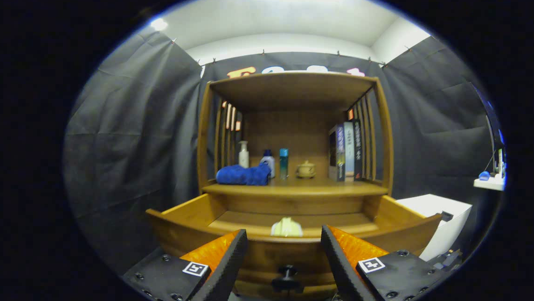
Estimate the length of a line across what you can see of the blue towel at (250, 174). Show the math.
Real size ≈ 17.8 cm
Endpoints: (216, 174), (270, 174)
Size in the image = 270 - 216 = 54 px
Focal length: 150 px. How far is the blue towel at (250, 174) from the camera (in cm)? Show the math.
Depth = focal length × real size / size in the image = 150 × 17.8 / 54 = 49.4 cm
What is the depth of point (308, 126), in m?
0.737
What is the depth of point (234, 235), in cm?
12.6
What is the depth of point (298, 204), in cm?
49.5
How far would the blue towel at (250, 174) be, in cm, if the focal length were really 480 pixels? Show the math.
Depth = focal length × real size / size in the image = 480 × 17.8 / 54 = 158.2 cm
